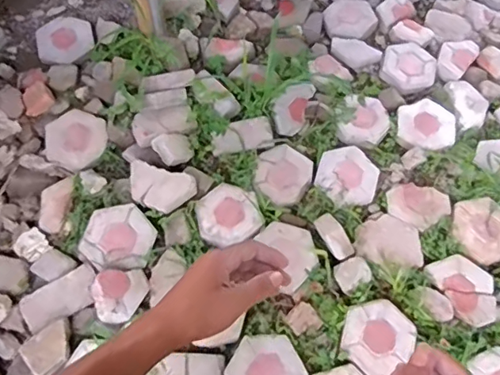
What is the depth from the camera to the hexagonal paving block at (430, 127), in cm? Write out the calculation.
Edges: (396, 124), (456, 124)
Actual size parallel to the image plane ≈ 20.8 cm
Size in pixels = 456 − 396 = 60 px
Focal length ≈ 510 px
Distance from the camera = focal length × actual size / size in pixels = 510 × 20.8 / 60 = 176.8 cm
